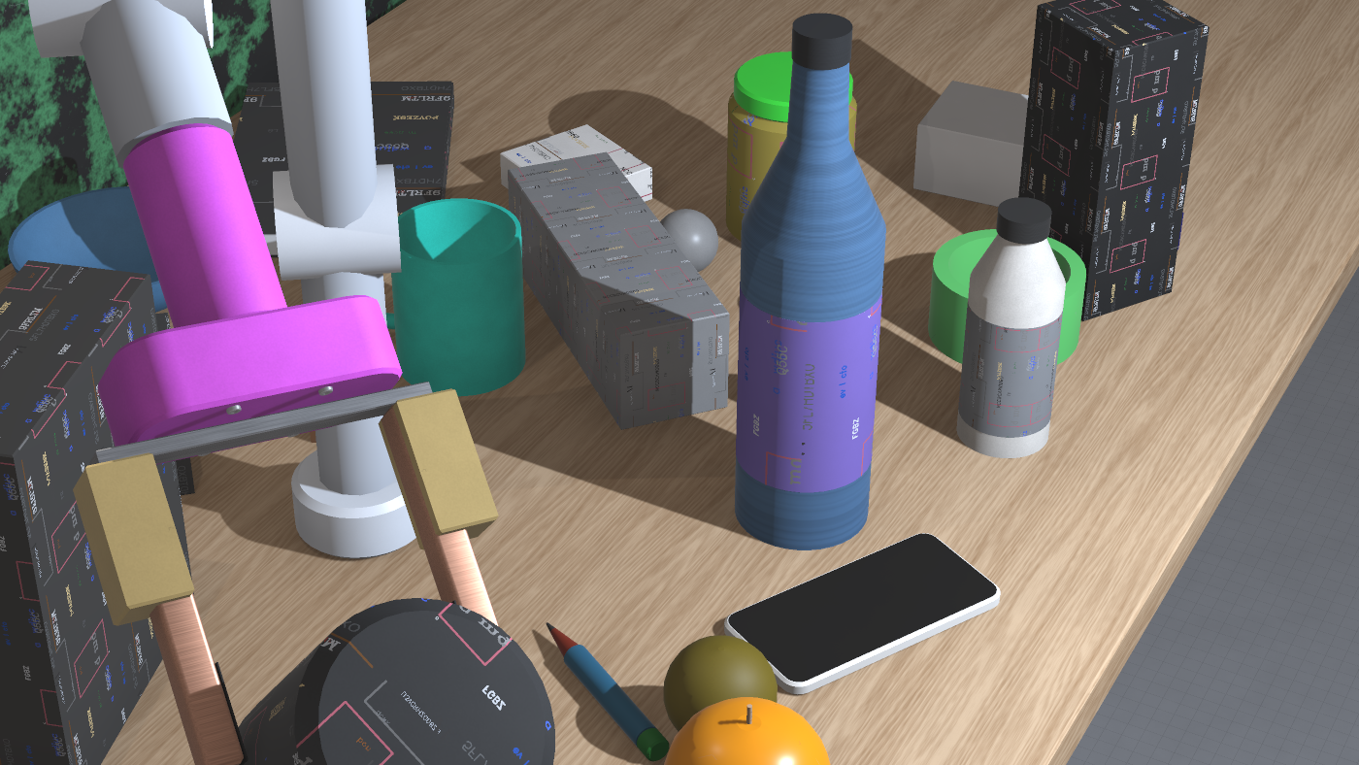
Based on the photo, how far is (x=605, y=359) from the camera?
1.420m

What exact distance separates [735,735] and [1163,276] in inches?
22.82

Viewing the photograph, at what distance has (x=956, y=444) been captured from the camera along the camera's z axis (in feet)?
4.626

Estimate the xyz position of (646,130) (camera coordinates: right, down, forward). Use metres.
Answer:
(-0.024, -0.183, 1.735)

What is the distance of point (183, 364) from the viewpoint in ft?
2.636

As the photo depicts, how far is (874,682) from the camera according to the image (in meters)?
1.233

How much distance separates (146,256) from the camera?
1.570 m

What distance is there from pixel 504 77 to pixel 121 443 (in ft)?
3.338

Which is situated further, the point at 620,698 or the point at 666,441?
the point at 666,441

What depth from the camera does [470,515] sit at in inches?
33.31

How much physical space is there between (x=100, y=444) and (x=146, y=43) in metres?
0.328

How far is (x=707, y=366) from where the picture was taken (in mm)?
1417

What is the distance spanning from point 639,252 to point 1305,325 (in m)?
0.431

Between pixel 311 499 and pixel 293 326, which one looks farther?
pixel 311 499

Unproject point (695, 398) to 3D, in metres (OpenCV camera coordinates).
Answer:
(0.010, 0.010, 1.427)

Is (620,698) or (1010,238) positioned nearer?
(620,698)

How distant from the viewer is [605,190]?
152.2 cm
